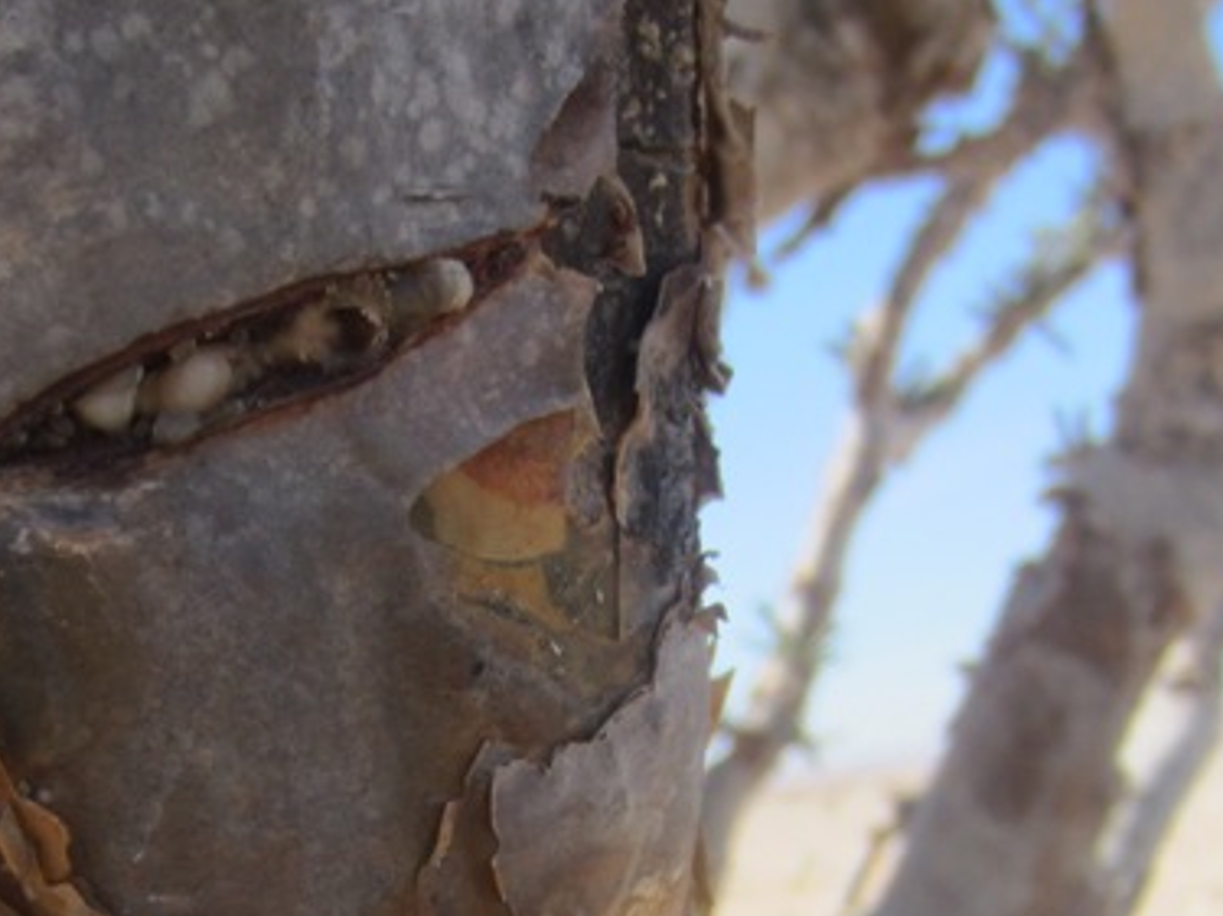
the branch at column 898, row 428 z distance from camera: 67.4 cm
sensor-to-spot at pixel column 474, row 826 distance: 26.5 cm
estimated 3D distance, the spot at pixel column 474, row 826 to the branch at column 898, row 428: 42.9 cm
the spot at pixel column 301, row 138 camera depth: 25.3 cm
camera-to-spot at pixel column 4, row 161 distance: 24.9 cm
